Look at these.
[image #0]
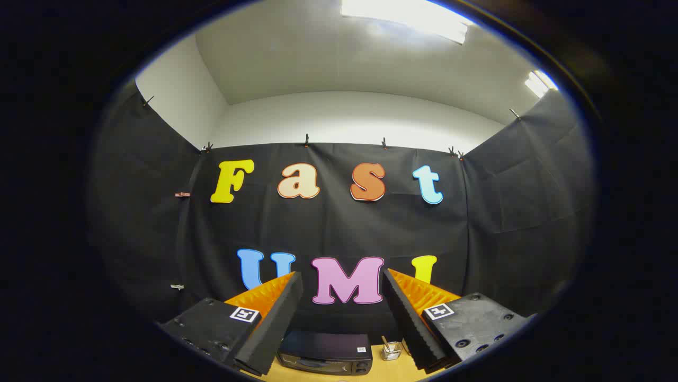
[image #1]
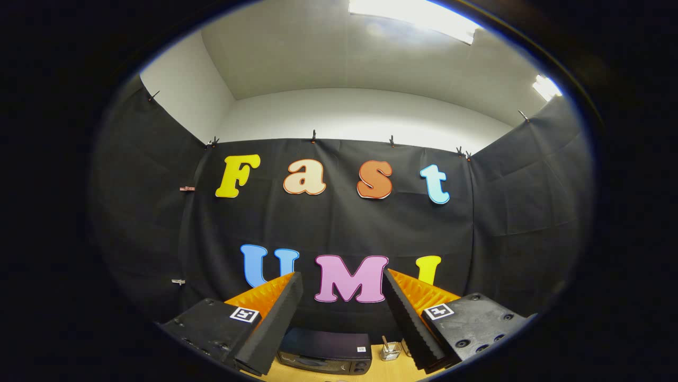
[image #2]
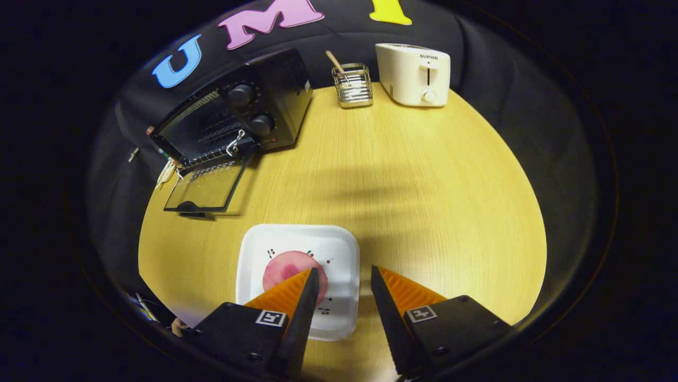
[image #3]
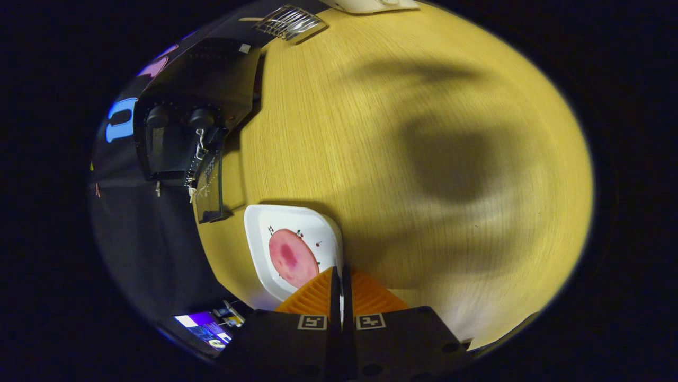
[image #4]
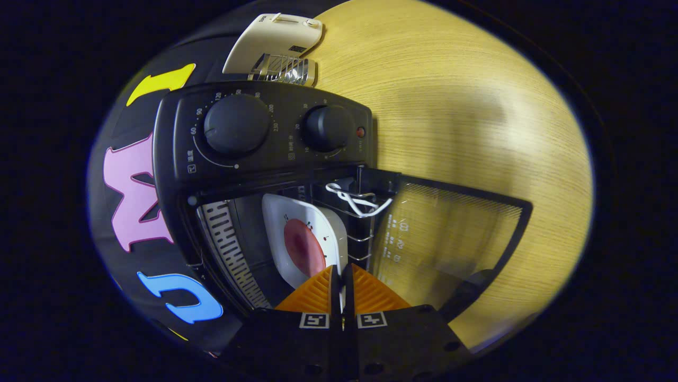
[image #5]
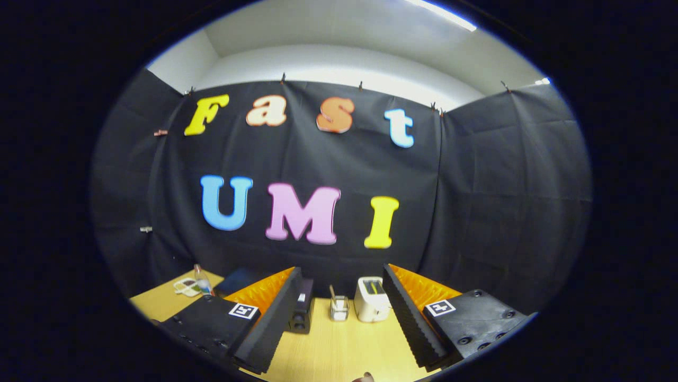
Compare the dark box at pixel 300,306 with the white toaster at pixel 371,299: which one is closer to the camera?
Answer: the dark box
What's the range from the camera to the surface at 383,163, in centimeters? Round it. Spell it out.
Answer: eighty-two centimetres
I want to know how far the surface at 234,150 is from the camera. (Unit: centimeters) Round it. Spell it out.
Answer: seventy centimetres
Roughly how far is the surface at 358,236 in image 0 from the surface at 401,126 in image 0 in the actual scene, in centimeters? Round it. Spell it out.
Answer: one hundred forty-four centimetres
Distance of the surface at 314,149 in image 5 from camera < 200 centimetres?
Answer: yes
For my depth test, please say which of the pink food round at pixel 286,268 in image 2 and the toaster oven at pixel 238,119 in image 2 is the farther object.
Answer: the toaster oven
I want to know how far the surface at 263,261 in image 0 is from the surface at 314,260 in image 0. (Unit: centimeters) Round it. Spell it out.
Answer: twenty-six centimetres
